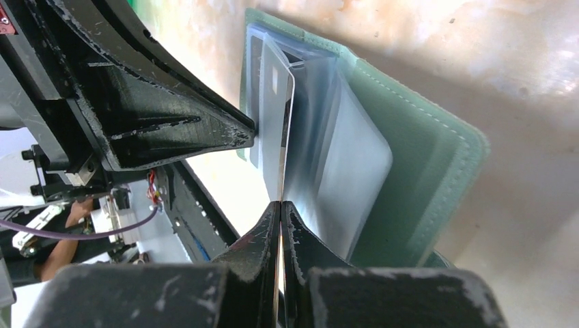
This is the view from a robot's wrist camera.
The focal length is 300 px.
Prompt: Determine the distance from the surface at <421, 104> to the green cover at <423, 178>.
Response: 23 millimeters

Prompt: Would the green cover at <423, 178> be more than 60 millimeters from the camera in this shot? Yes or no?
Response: yes

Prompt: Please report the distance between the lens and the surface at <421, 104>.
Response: 91 millimeters

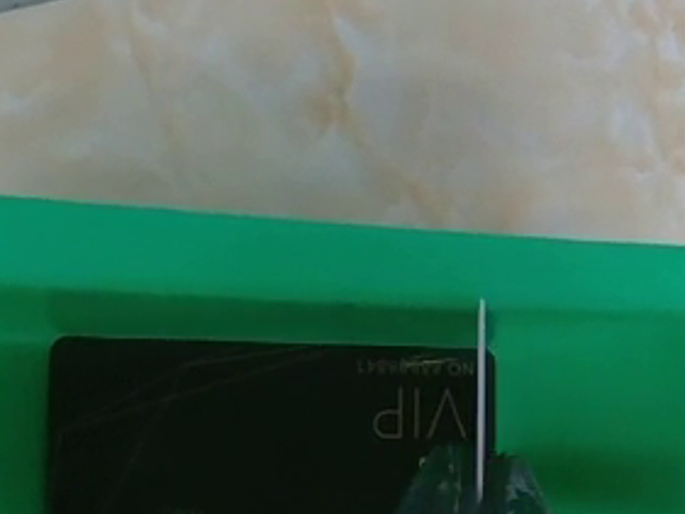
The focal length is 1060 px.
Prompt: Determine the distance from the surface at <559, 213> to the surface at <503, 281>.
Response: 90 millimeters

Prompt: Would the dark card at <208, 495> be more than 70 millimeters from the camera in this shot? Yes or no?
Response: yes

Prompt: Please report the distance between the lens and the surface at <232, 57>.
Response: 217 millimeters

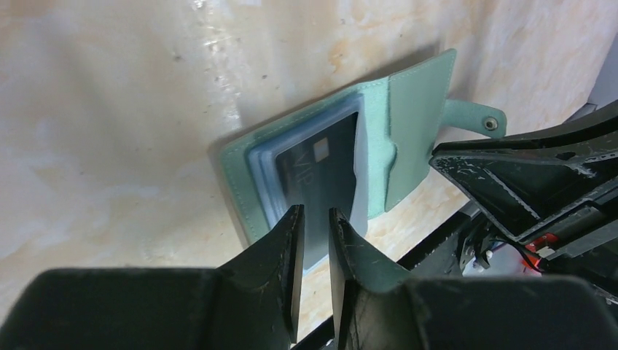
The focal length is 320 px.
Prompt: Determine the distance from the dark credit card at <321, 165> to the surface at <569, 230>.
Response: 167 millimeters

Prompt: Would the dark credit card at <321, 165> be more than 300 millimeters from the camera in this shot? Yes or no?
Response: no

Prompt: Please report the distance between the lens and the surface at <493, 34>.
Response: 237 millimeters

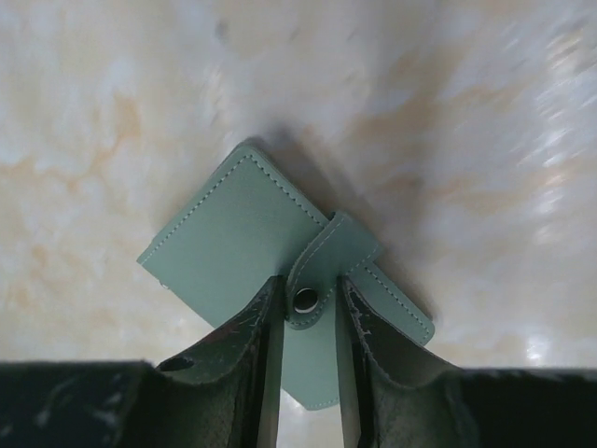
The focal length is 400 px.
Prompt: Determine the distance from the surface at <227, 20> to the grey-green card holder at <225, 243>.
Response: 79 millimeters

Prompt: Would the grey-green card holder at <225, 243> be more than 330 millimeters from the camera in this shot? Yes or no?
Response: no

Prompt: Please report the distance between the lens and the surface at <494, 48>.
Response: 112 millimeters

